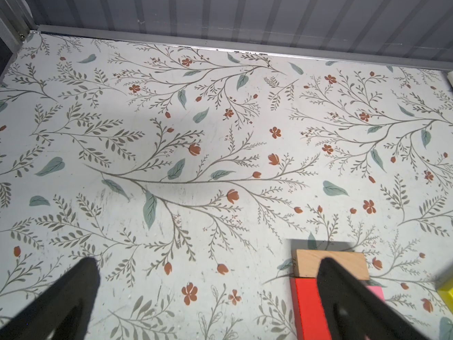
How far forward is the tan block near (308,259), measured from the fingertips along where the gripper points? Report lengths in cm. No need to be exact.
10 centimeters
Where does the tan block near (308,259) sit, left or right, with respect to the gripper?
Right
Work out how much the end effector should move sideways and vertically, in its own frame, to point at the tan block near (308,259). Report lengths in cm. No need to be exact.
11 centimeters to the right, 13 centimeters down
